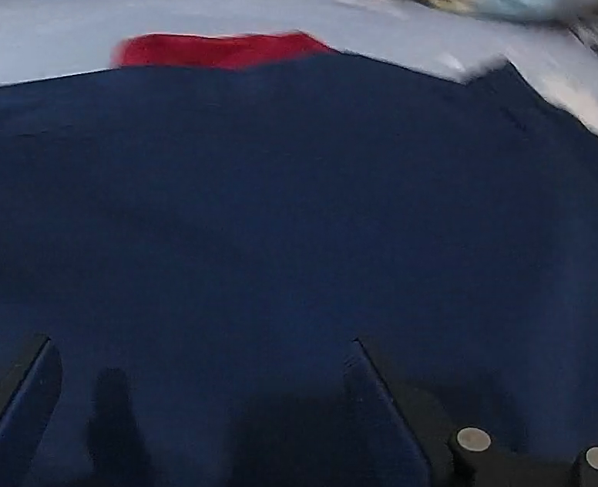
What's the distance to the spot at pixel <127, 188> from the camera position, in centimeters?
approx. 21.4 cm

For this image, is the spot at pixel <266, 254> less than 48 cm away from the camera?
yes

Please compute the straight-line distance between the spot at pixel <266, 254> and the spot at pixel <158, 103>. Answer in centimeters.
approx. 12.1 cm

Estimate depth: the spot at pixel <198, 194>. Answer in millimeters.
approx. 212 mm

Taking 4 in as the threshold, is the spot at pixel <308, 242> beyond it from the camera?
yes

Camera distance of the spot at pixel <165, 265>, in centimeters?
approx. 19.0 cm

